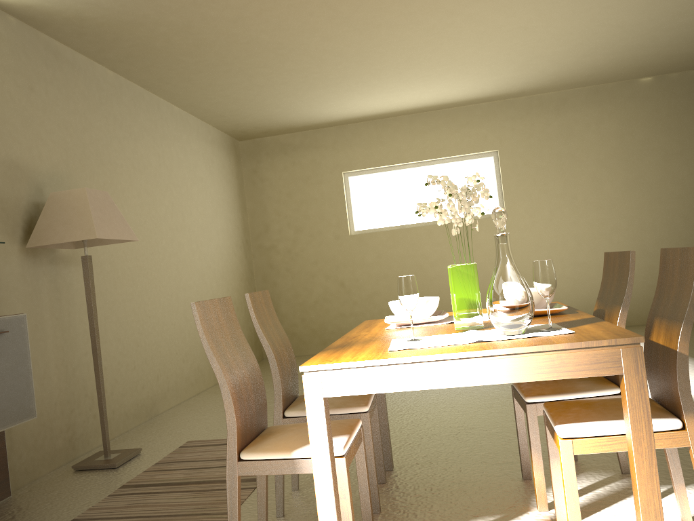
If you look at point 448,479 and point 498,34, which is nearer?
point 448,479

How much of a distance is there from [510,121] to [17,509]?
658 centimetres

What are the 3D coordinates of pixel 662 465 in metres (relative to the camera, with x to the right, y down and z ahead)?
(1.47, 0.95, 2.81)

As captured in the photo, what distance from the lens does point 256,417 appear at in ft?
7.67

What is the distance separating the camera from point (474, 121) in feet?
25.2

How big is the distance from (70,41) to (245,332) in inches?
161

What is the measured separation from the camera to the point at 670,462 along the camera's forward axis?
2213 mm

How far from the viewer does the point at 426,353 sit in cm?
183

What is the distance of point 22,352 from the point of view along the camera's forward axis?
3192 mm

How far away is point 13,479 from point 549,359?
3.28 metres

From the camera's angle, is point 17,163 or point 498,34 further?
point 498,34

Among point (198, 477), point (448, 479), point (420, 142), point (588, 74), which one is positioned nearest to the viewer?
point (448, 479)

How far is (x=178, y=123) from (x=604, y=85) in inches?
201

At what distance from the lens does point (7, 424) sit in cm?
303

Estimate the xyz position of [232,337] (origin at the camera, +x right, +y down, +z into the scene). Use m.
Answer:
(-0.45, 0.30, 2.37)

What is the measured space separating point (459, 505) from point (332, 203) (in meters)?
5.73

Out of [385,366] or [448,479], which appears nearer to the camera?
[385,366]

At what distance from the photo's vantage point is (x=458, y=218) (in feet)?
7.59

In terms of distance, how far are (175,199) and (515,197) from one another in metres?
4.14

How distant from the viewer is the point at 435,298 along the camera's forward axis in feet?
8.74

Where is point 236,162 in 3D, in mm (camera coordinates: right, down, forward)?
(-1473, -1302, 7989)

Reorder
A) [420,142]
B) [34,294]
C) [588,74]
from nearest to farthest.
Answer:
[34,294]
[588,74]
[420,142]

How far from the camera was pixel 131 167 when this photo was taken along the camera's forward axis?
17.3ft
